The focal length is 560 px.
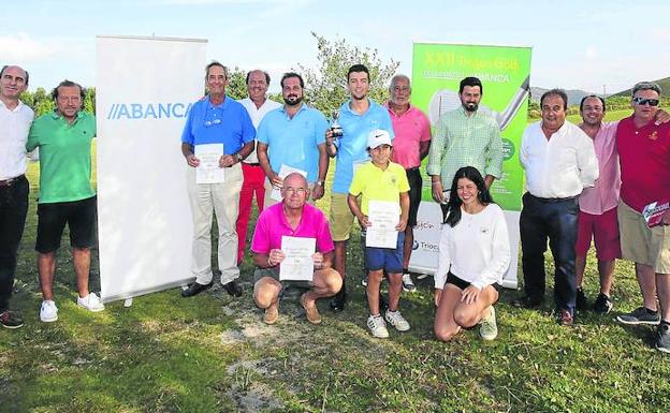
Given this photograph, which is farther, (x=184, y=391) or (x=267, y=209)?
(x=267, y=209)

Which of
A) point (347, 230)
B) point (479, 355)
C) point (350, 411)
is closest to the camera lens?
point (350, 411)

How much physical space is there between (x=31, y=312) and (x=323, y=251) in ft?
9.59

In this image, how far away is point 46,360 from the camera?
4.39 m

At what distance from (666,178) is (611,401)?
2135 millimetres

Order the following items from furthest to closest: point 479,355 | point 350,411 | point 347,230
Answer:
1. point 347,230
2. point 479,355
3. point 350,411

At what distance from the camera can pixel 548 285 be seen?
6426 millimetres

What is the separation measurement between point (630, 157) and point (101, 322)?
507 cm

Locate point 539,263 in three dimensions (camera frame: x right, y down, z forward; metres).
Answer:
(2.05, 0.57, 5.61)

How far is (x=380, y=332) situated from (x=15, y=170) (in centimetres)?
347

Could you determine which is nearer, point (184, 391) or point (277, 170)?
point (184, 391)

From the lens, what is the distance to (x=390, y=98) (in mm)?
6020

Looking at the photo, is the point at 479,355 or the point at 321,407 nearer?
the point at 321,407

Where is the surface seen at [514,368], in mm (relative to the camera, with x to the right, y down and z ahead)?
(1385, 1249, 4301)

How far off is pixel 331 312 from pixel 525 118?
9.80 ft

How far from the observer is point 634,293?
20.0 ft

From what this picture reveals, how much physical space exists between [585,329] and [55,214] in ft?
16.0

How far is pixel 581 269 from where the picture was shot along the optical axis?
5727 millimetres

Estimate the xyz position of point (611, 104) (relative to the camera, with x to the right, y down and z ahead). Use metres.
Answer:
(18.23, -6.72, 36.81)

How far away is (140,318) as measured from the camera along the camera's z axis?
5.31m

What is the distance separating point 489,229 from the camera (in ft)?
15.6

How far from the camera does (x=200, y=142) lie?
562 centimetres

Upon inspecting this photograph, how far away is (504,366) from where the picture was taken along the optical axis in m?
4.34
